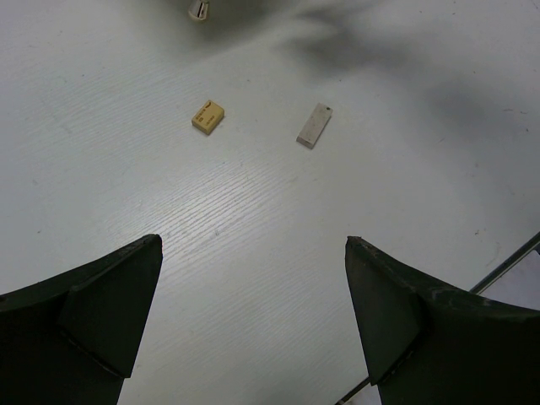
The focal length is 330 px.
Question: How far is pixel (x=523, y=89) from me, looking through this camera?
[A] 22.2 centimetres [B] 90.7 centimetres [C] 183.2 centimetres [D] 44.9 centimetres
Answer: [D] 44.9 centimetres

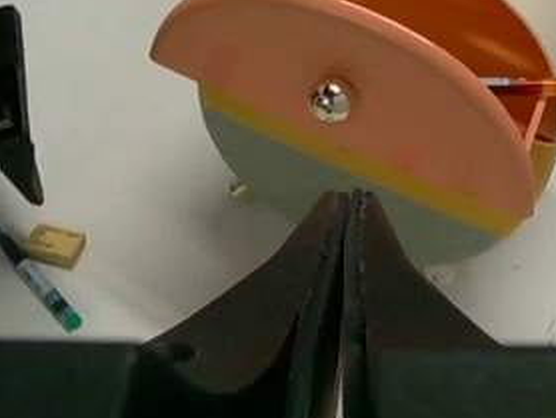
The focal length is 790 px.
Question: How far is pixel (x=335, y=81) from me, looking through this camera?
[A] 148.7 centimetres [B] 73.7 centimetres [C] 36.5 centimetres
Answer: [C] 36.5 centimetres

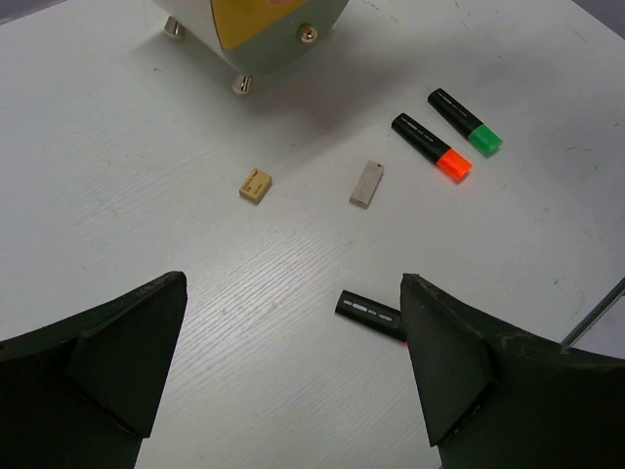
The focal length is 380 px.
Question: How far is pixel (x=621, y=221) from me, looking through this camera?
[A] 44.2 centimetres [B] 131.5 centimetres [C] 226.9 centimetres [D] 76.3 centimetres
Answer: [A] 44.2 centimetres

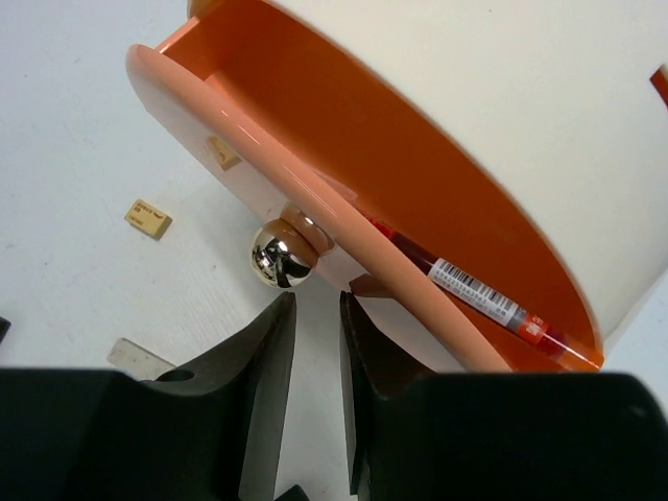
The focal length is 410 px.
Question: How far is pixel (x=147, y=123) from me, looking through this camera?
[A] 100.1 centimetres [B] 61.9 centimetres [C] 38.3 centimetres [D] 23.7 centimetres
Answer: [C] 38.3 centimetres

